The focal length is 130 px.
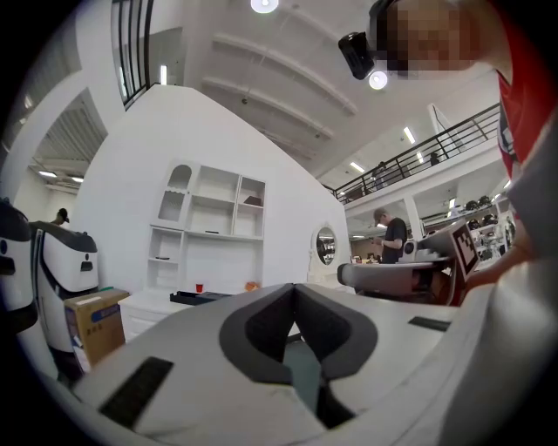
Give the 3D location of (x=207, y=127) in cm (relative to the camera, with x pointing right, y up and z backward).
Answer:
(-98.5, 124.9, -137.9)

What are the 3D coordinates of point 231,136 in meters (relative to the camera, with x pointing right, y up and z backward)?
(-0.691, 1.163, -1.532)

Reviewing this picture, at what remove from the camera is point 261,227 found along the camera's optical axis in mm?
1238

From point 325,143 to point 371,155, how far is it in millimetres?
2176

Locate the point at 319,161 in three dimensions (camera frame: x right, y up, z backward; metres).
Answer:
(1.745, 2.853, -5.762)

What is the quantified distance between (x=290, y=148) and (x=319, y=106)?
2.020m

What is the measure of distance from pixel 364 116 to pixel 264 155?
4901 mm

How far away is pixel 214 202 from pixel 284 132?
4.993 metres

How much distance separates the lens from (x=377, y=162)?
5.202 meters

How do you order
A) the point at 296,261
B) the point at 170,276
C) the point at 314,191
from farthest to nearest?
the point at 314,191, the point at 296,261, the point at 170,276

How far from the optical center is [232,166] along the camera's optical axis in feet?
4.733

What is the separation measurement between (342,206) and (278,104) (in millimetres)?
3980

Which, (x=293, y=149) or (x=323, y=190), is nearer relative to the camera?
(x=323, y=190)

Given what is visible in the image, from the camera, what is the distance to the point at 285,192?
1742mm

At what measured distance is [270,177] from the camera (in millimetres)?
1685

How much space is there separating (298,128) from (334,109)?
61.18 inches

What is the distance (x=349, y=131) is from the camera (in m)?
4.370

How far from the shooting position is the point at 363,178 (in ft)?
12.819

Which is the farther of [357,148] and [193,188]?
[357,148]

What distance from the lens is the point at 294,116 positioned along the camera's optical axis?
12.953 ft

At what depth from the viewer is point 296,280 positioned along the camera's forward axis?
1509mm

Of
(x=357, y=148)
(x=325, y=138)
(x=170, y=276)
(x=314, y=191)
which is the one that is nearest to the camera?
(x=170, y=276)

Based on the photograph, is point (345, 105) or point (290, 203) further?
point (345, 105)
